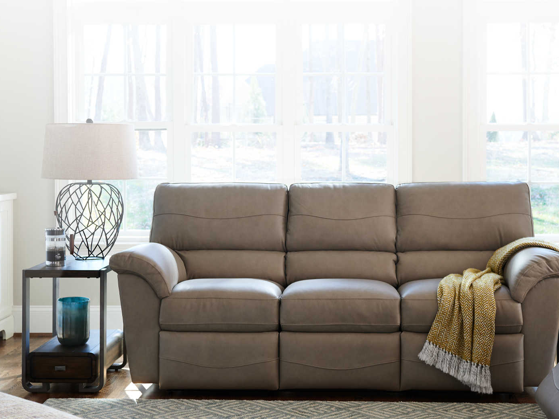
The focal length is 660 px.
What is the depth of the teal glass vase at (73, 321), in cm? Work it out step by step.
Edge pixels: (72, 296), (72, 346)
Physical span ≈ 24.8 cm
Apparent span = 346 − 296 = 50 px
Depth = focal length × physical span / apparent span = 660 × 24.8 / 50 = 327.4 cm
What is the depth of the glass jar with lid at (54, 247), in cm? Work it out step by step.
Edge pixels: (56, 227), (56, 266)
Physical span ≈ 20.2 cm
Apparent span = 266 − 227 = 39 px
Depth = focal length × physical span / apparent span = 660 × 20.2 / 39 = 341.8 cm
